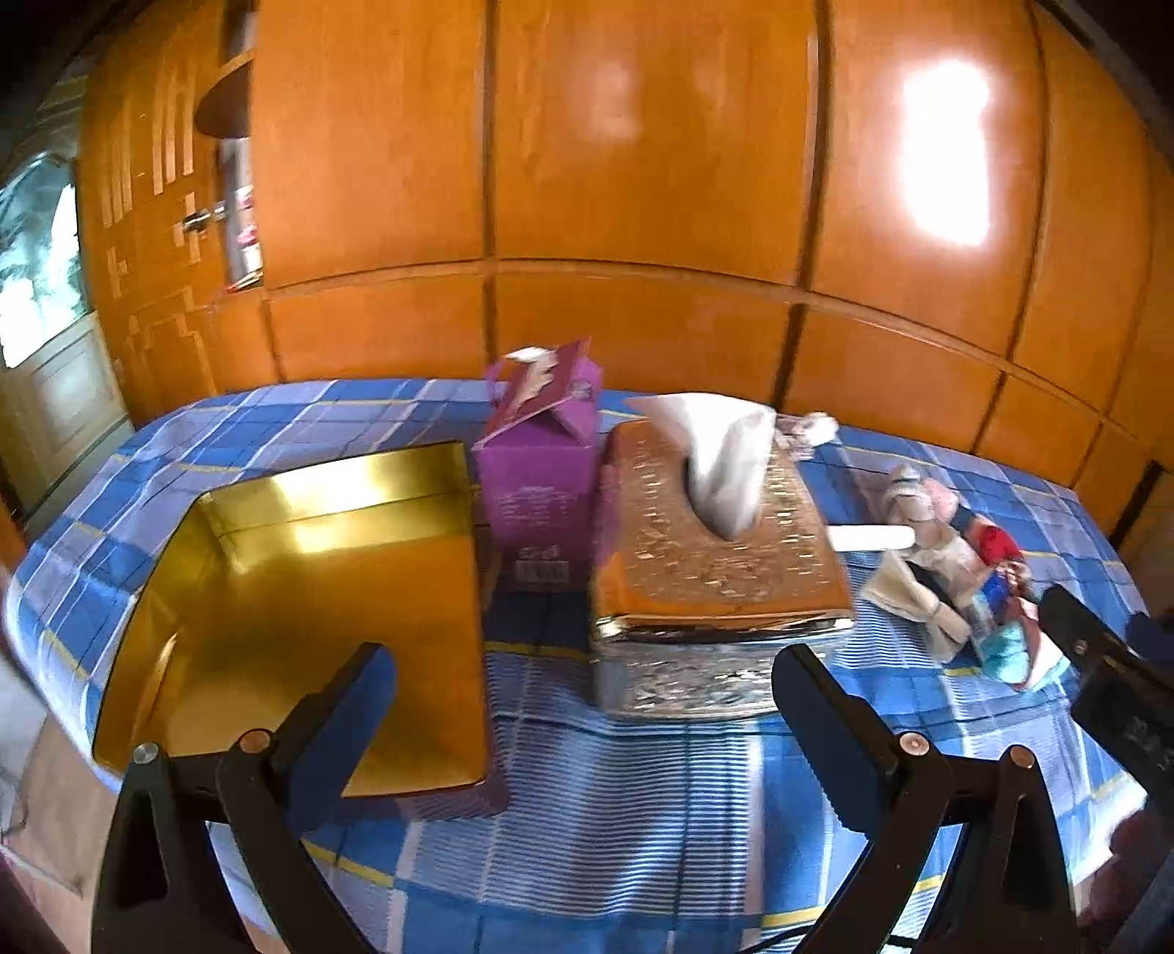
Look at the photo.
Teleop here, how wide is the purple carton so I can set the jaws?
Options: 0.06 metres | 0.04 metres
0.06 metres
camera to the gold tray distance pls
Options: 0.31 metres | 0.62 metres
0.31 metres
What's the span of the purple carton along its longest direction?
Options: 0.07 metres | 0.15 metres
0.15 metres
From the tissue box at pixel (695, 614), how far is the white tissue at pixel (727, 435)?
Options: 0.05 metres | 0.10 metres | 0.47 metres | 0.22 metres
0.10 metres
